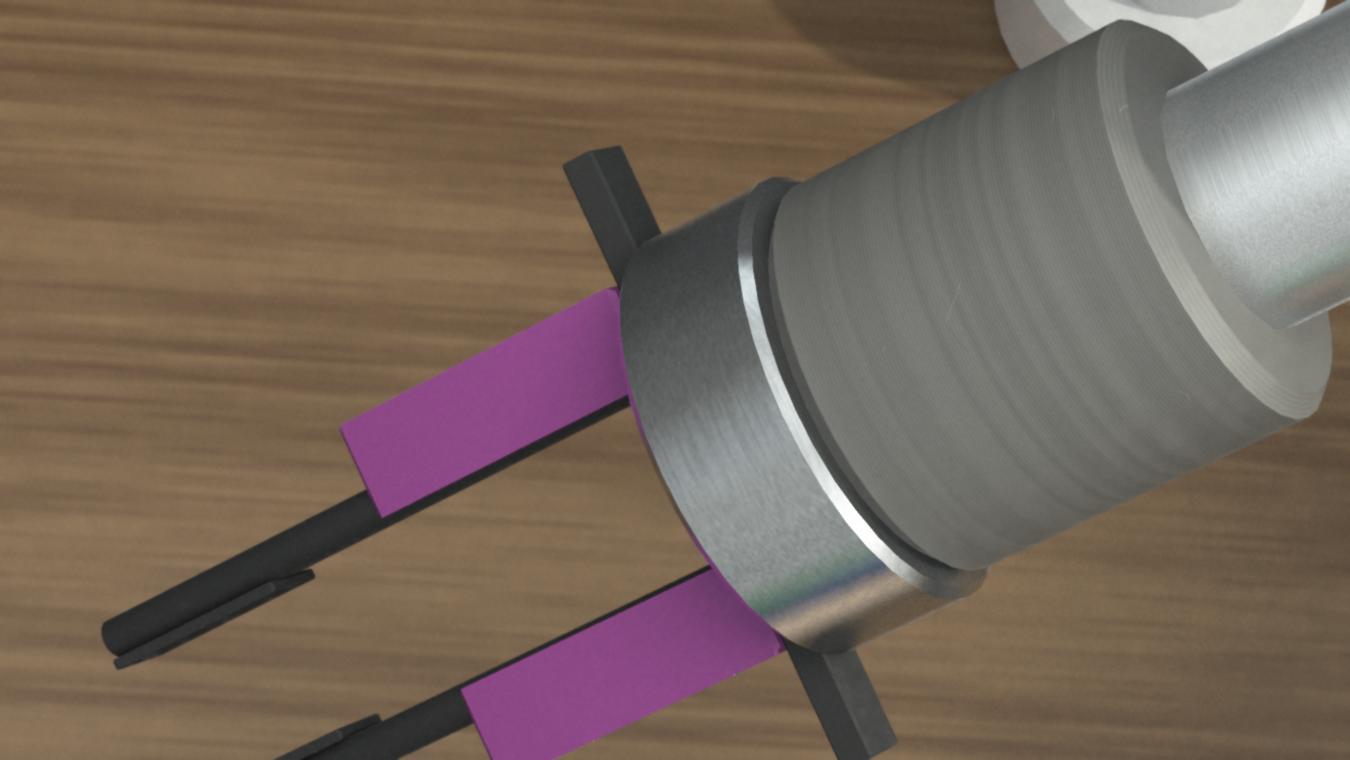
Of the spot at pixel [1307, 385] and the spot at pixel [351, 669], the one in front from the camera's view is the spot at pixel [1307, 385].
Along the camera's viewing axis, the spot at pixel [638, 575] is 95.1 centimeters out.
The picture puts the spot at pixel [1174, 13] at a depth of 97.3 centimeters.
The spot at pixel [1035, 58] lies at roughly 99.1 centimeters from the camera.
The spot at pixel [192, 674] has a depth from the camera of 93.3 centimeters.
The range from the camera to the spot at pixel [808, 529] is 70.0 centimeters.
